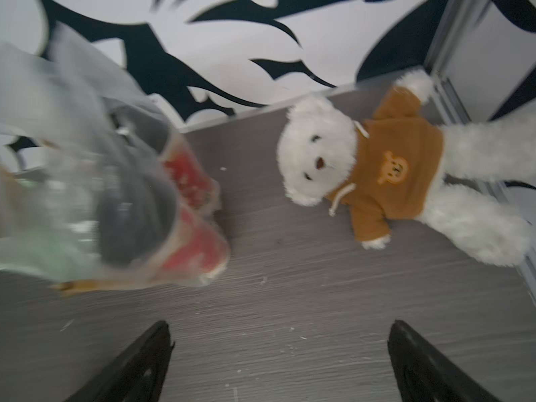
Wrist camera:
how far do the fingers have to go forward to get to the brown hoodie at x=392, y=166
21.6 cm

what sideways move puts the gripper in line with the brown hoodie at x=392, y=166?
13.7 cm to the right

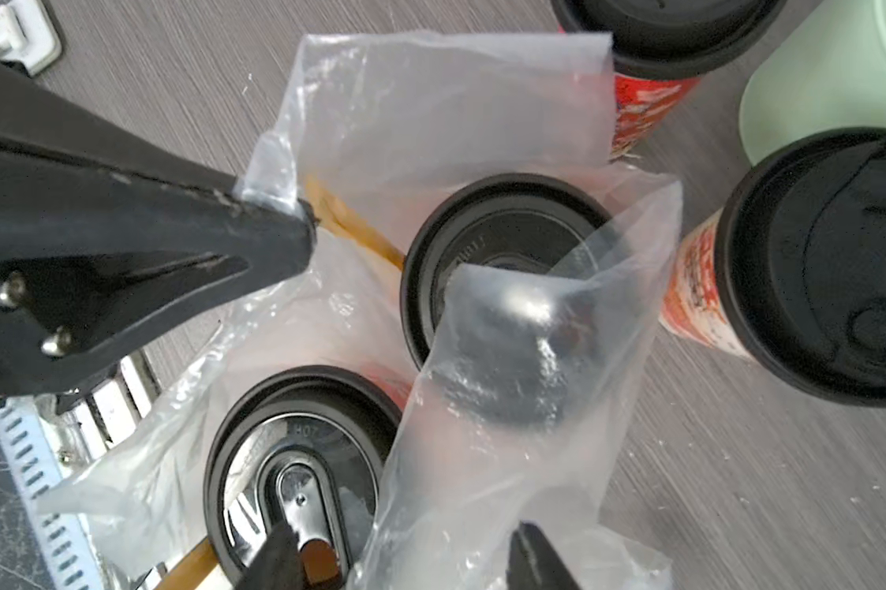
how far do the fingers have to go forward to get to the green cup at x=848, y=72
18.1 cm

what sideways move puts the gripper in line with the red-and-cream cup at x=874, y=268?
14.2 cm to the right

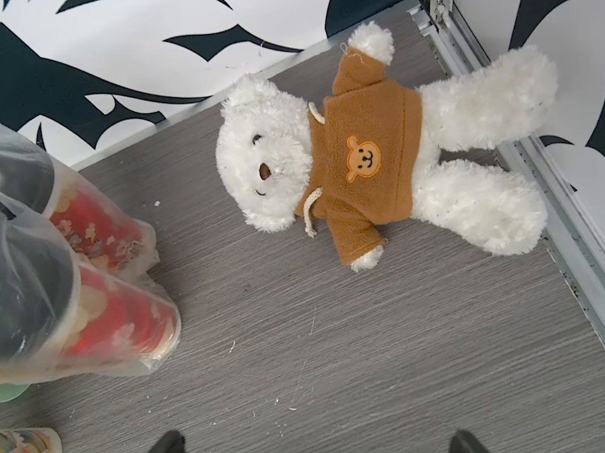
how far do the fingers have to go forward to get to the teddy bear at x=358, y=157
28.2 cm

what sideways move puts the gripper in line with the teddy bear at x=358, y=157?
3.0 cm to the right

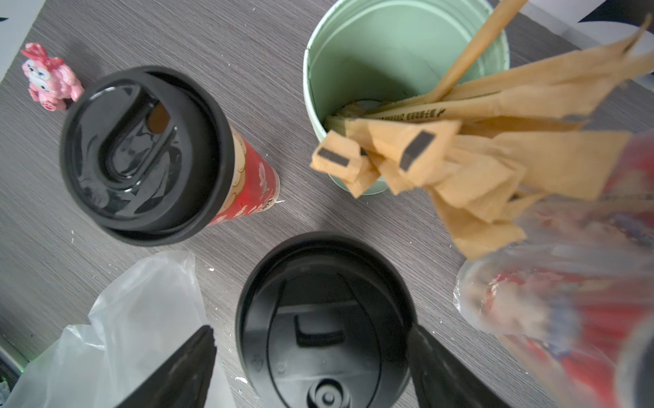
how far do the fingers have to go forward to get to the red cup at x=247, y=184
8.3 cm

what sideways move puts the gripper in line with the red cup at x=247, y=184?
4.7 cm to the left

